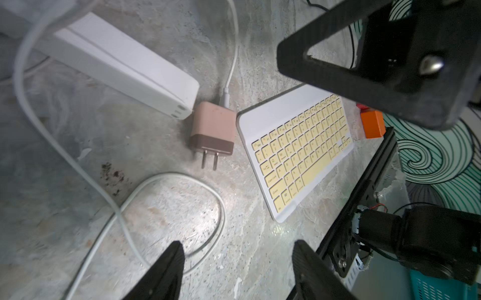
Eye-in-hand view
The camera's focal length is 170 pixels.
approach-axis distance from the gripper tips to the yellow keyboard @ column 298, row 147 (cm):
17.1
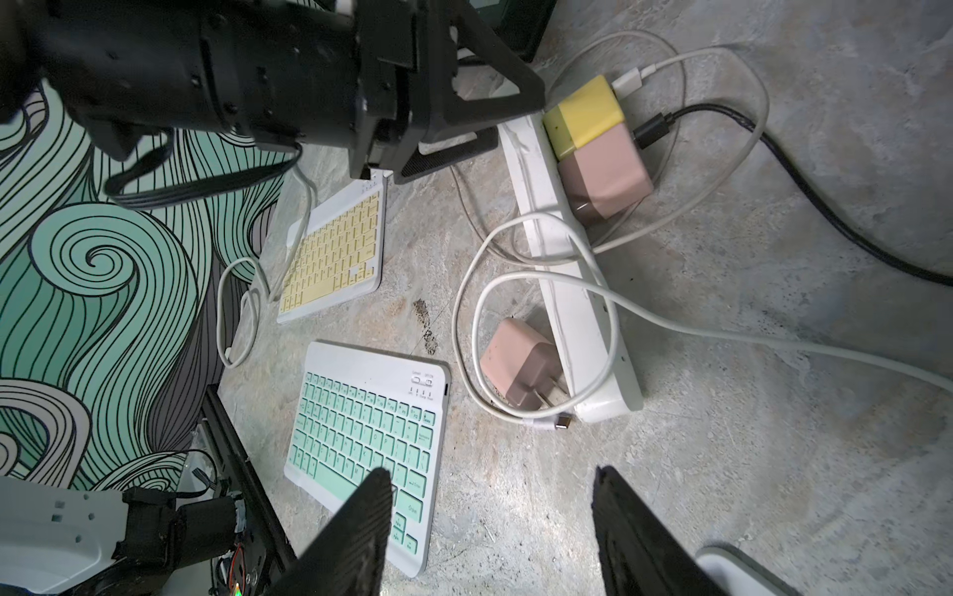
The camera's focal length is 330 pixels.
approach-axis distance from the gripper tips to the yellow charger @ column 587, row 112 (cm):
17.7
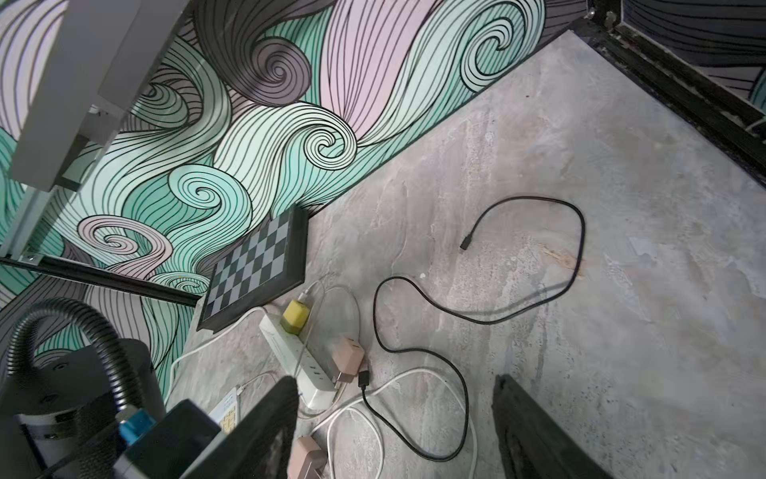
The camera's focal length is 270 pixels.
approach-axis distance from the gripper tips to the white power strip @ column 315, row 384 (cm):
18.0
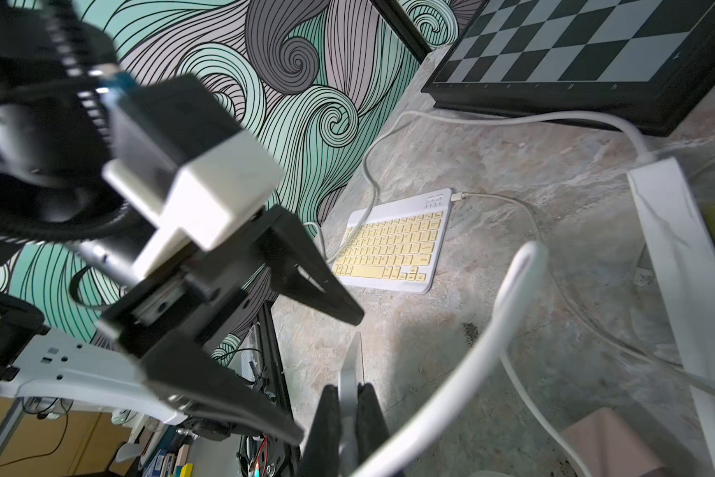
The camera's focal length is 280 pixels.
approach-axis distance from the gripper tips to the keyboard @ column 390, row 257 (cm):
31.3
